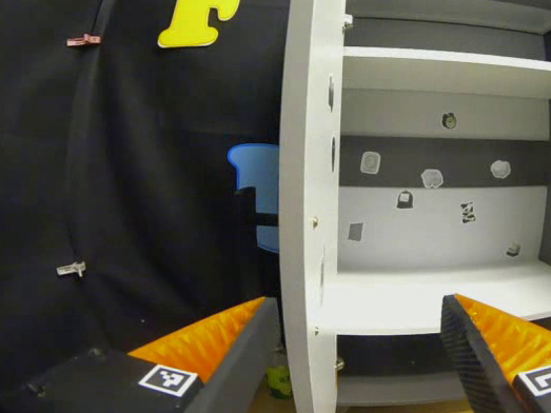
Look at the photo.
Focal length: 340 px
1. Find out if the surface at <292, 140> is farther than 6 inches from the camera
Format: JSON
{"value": true}
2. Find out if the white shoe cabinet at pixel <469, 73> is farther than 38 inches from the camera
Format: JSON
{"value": false}
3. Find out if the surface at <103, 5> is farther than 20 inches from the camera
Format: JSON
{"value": true}
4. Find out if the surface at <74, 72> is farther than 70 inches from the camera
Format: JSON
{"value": false}
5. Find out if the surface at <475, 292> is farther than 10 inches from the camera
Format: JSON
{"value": true}
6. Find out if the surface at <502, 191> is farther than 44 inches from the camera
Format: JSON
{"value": false}
